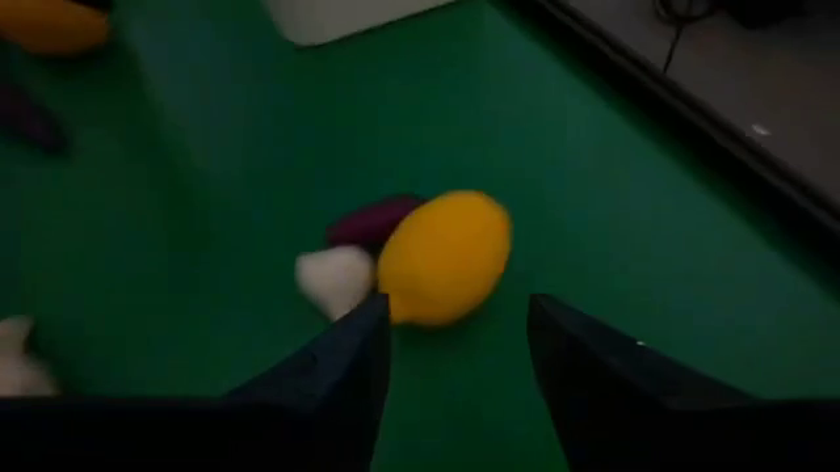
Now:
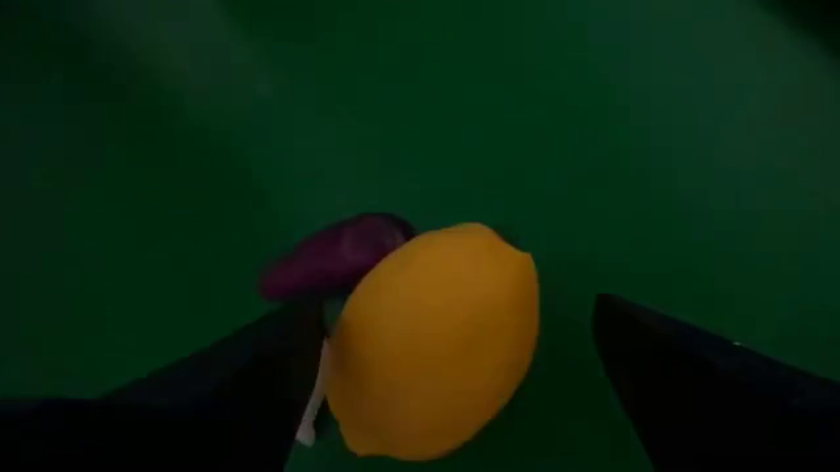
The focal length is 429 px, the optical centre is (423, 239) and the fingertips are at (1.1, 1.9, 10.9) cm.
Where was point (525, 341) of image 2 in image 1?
[500, 260]
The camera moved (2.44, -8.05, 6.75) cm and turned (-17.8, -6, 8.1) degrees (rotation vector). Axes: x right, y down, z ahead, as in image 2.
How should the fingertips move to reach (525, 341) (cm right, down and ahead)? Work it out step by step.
Same point in image 1: (500, 260)
Lens distortion: small
Without the rotation = (500, 260) rotated by (17.8, 6, -8.1) degrees = (544, 108)
Disparity in y = 108 - 341 = -233 px
Pixels from centre = 108 - 239 = -131 px
Depth = (focal length * move down - pixels from centre * move ahead) / disparity = (429 * (-8.05) - (-131) * 6.75) / (-233) = (-3453.45 - (-884.25)) / (-233) = -2569.2 / (-233) = 11.0 cm
Right of the camera = (x - centre x) * depth / focal length = (525 - 423) * 11.0 / 429 = 2.6 cm
Down from the camera = (y - centre y) * depth / focal length = (341 - 239) * 11.0 / 429 = 2.6 cm
From the fingertips = (right, down, depth) - fingertips = (2.6, 2.6, 11.0) - (1.1, 1.9, 10.9) = (1.5, 0.7, 0.1) cm
Would the fingertips close on that exact spot? yes
